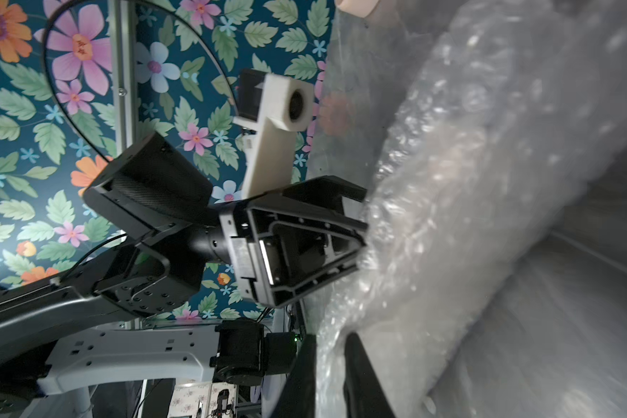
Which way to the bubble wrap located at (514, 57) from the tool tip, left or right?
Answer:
right
